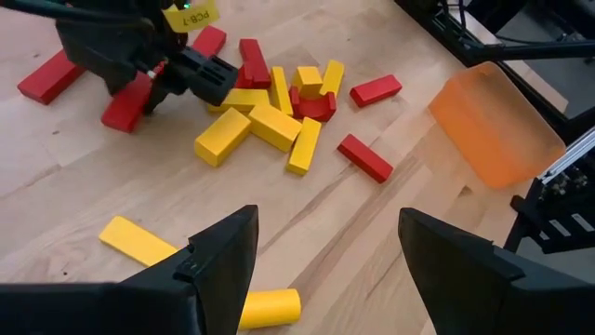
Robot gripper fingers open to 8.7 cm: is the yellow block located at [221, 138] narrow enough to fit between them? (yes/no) yes
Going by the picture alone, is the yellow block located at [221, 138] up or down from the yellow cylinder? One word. up
